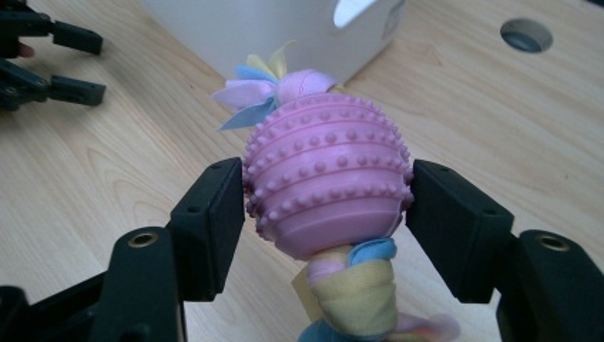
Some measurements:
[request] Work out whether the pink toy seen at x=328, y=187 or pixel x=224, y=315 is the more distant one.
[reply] Pixel x=224, y=315 is farther.
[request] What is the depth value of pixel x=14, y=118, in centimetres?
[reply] It's about 29.3 cm away.
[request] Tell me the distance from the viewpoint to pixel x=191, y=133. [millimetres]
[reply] I'd say 277 mm.
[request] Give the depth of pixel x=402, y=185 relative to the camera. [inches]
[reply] That's 3.3 in.
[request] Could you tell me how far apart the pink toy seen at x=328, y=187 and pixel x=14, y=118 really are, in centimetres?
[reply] My estimate is 35.7 cm.
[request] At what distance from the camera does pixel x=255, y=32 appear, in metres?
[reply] The camera is 0.185 m from pixel x=255, y=32.
